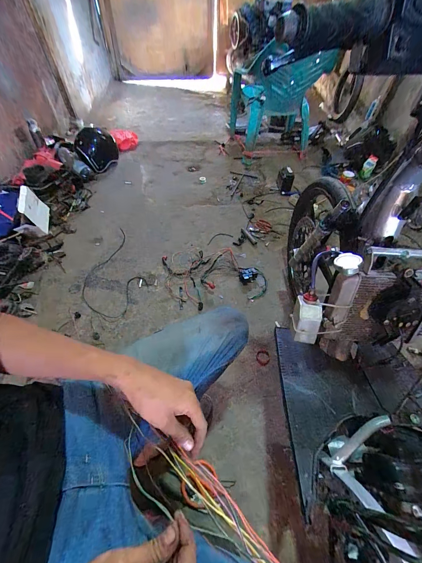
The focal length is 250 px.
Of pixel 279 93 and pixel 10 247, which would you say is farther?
pixel 279 93

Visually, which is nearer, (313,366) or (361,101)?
(313,366)

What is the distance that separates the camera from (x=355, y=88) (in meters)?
2.033

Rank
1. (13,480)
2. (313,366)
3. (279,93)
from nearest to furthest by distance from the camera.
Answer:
(13,480)
(313,366)
(279,93)

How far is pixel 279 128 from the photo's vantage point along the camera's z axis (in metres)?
2.125

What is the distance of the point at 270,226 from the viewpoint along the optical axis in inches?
53.97

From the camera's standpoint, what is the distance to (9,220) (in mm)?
1134

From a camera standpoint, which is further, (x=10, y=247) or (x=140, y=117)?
(x=140, y=117)

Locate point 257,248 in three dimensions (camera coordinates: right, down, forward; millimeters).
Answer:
(245, -176, 1330)

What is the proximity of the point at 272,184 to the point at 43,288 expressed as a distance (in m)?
1.370

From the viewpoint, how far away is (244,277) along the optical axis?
3.814 feet

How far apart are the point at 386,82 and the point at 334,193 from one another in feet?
5.463

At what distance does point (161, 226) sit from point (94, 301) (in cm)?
56.0

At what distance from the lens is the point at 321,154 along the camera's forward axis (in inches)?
87.54

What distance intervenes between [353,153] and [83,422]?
2.050 metres

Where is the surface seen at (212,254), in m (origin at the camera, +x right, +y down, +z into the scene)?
(0.007, -0.129, 1.222)

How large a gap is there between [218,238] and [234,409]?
0.832 m

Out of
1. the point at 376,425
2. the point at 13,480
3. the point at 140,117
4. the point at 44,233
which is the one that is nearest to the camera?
the point at 13,480

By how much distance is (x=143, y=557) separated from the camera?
0.879ft

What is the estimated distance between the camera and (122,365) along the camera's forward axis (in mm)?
361

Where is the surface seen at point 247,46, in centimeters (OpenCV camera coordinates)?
(30.9, -201.4, 216.9)

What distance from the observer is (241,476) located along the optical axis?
2.468ft

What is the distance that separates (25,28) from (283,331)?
2.419m
